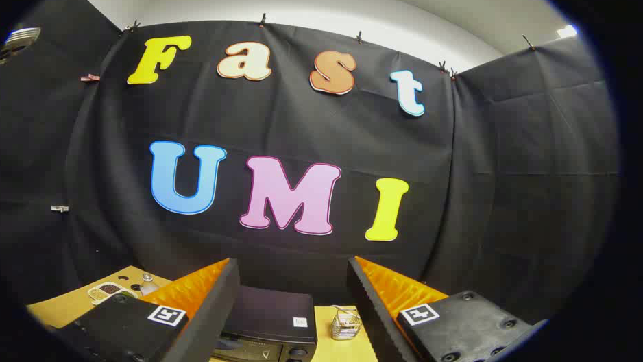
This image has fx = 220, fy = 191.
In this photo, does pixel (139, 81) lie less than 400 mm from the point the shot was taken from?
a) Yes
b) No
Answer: b)
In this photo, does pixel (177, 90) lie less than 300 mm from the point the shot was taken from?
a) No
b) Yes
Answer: a)
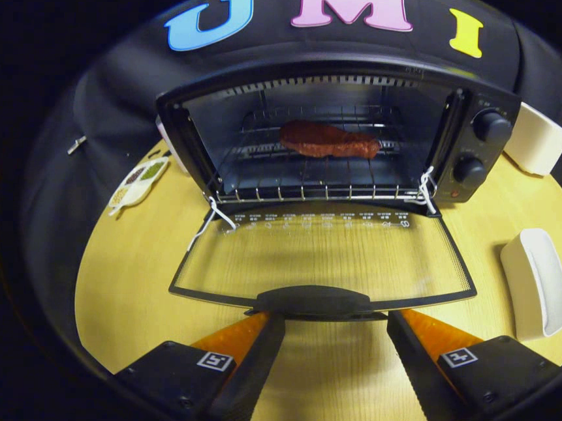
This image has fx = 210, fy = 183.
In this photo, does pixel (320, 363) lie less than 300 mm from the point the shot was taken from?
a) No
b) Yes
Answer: b)
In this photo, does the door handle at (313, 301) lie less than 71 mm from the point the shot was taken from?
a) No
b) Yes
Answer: a)
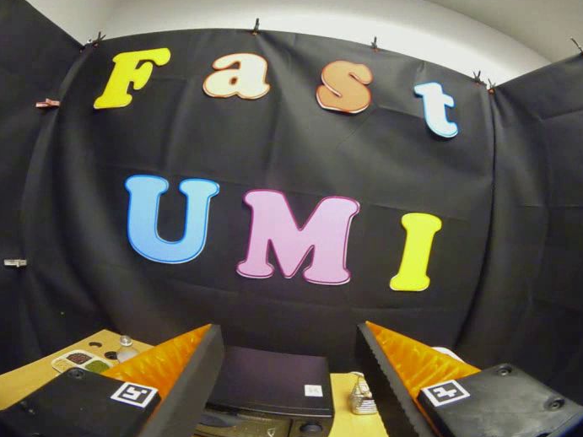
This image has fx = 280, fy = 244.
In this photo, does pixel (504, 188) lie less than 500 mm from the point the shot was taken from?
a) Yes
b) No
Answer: b)
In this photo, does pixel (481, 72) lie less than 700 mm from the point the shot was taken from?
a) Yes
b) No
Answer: b)
